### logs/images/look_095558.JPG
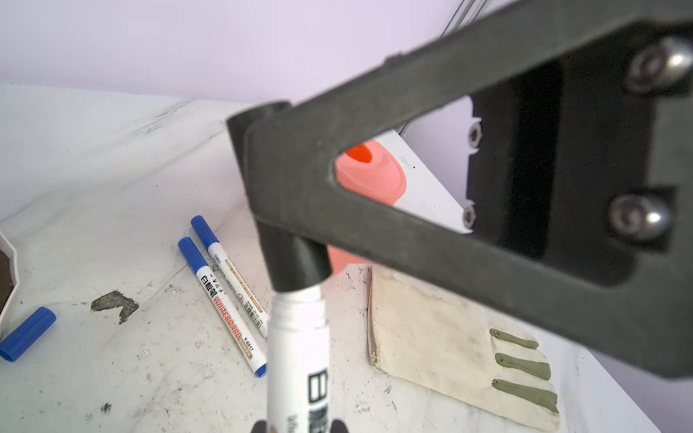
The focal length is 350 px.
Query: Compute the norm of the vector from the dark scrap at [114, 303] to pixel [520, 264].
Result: 28.6 centimetres
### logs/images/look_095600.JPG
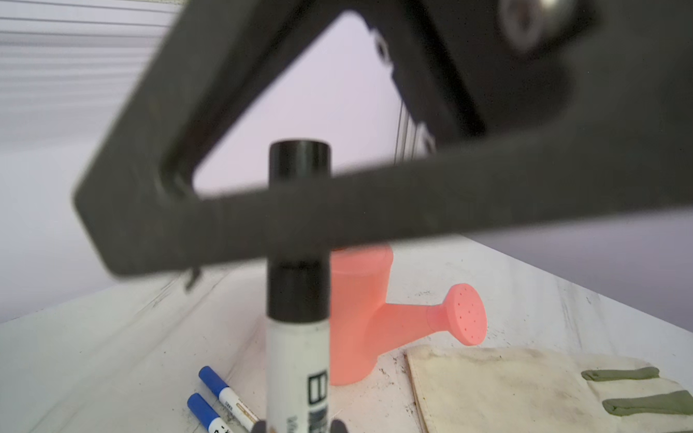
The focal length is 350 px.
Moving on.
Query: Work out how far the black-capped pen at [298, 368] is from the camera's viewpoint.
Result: 6.6 centimetres
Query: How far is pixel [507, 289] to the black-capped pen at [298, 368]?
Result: 50.2 centimetres
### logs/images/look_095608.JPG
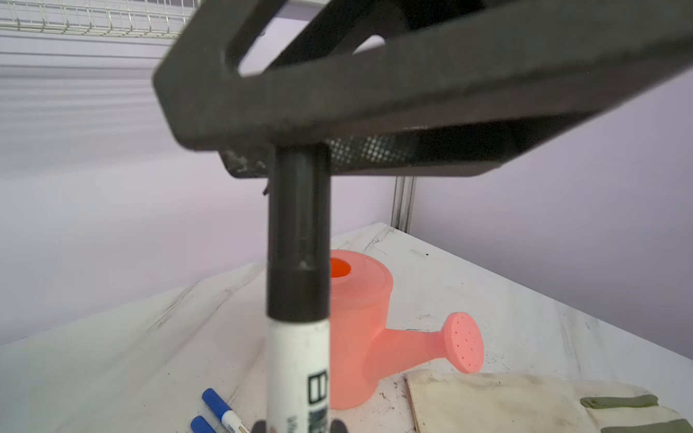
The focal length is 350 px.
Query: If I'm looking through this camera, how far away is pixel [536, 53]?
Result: 5.0 centimetres
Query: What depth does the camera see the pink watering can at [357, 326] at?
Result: 30.2 centimetres
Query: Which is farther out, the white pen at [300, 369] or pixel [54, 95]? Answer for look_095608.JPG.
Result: Pixel [54, 95]
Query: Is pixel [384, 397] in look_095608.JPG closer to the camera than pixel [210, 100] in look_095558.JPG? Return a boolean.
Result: True
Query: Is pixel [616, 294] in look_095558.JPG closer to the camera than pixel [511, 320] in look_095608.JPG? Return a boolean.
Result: True
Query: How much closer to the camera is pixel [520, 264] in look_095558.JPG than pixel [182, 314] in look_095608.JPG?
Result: 36.9 centimetres
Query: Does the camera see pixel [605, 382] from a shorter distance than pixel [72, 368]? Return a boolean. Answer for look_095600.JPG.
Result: False
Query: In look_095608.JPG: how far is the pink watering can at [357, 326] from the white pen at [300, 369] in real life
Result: 24.6 centimetres
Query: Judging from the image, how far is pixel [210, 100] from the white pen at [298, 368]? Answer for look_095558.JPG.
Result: 49.4 centimetres
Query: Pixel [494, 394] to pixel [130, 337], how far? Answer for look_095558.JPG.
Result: 36.4 centimetres
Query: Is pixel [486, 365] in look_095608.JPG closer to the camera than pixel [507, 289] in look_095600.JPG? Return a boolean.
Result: True
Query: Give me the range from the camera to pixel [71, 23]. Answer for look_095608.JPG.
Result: 32.9 centimetres
